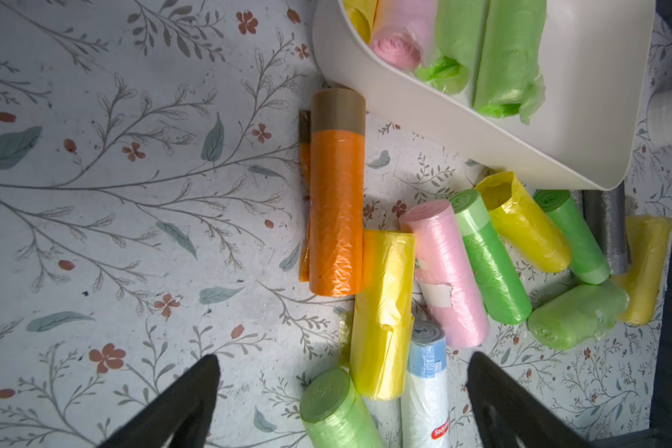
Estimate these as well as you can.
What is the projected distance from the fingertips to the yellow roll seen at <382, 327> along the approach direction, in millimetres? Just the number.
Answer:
81
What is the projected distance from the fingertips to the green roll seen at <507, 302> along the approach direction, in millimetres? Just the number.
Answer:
139
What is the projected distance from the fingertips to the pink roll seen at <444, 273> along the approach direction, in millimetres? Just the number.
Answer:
118
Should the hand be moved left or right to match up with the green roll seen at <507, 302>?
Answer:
right
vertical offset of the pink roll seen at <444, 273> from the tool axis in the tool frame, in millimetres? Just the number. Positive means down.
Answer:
49
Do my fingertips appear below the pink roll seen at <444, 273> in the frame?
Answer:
yes
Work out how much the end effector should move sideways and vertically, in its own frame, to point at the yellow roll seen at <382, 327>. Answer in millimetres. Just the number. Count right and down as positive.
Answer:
33, 71
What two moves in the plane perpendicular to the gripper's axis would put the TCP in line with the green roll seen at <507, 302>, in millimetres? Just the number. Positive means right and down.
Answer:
175, 101
